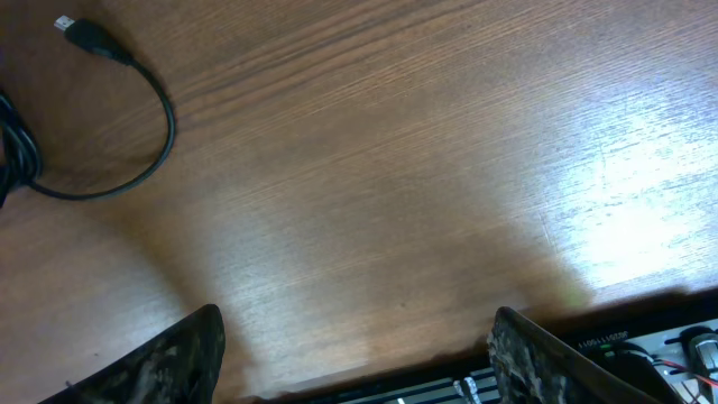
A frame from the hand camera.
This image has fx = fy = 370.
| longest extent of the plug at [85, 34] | 6 centimetres. |
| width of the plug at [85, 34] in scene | 2 centimetres. |
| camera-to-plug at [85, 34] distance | 28 centimetres. |
